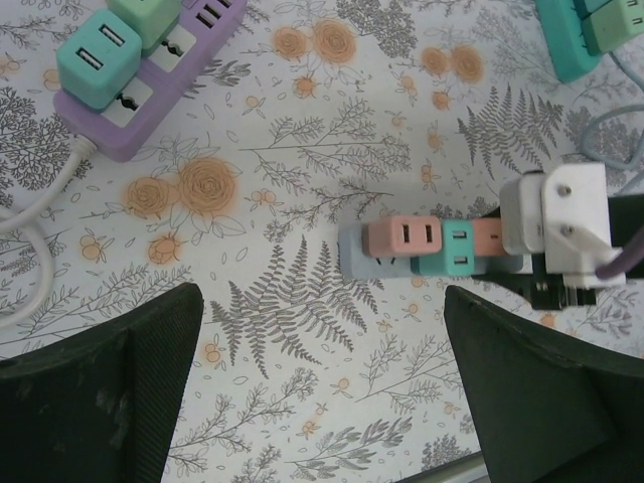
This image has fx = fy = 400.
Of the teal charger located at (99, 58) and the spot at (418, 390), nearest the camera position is the teal charger located at (99, 58).
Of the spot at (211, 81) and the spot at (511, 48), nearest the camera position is the spot at (211, 81).
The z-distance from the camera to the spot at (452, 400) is 13.9in.
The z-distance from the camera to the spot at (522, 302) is 15.5in.
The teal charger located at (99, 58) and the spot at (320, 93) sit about 7.0in from each other.
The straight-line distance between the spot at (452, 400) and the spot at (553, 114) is 13.1in.
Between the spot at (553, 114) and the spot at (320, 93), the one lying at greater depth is the spot at (553, 114).
